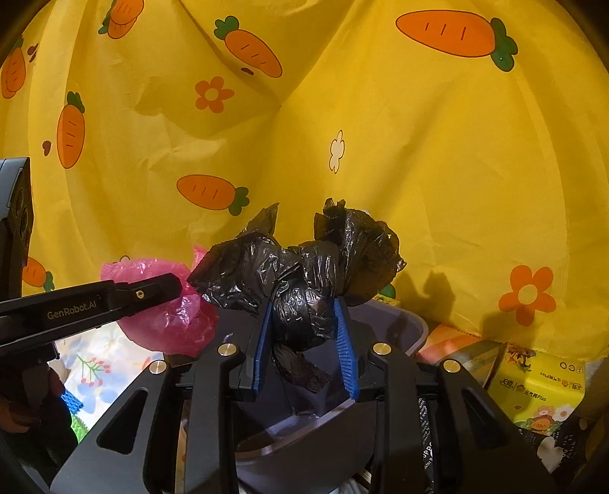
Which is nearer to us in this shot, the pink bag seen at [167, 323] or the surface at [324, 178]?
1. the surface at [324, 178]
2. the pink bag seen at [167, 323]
2
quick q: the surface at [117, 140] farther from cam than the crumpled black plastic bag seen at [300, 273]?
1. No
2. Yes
2
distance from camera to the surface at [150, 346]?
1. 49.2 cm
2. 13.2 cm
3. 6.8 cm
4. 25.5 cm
2
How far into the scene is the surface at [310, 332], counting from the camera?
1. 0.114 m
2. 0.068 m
1
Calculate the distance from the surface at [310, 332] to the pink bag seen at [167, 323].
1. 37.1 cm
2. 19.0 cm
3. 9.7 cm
3
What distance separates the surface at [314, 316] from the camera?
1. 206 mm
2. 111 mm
2
